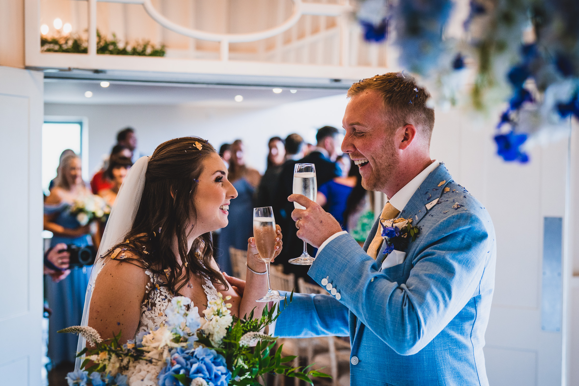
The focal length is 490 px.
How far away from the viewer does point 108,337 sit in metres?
1.60

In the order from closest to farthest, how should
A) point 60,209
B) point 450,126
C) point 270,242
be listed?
point 270,242
point 450,126
point 60,209

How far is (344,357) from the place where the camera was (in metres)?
3.49

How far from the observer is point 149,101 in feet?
31.2

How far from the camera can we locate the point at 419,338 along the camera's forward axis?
1349 mm

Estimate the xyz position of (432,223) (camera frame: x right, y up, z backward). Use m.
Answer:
(0.45, -0.10, -1.56)

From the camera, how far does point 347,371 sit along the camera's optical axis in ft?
11.1

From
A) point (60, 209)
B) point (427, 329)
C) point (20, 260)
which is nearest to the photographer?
point (427, 329)

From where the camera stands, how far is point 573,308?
3.16 metres

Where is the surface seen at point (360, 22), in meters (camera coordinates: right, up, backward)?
(0.10, 0.25, -0.72)

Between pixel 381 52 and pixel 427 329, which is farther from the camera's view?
pixel 381 52

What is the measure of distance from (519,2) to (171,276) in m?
1.56

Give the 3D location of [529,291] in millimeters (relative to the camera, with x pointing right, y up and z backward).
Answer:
(1578, -651, -3241)

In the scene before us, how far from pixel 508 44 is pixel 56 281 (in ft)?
16.1

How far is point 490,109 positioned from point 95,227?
4.98 metres

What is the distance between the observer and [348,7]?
317cm

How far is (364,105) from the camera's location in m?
1.76

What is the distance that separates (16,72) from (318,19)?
78.1 inches

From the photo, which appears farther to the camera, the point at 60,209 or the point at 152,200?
the point at 60,209

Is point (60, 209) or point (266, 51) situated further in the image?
point (60, 209)

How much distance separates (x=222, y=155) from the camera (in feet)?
23.4

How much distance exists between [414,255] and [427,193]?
0.81 feet

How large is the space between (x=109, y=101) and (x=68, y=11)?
257 inches
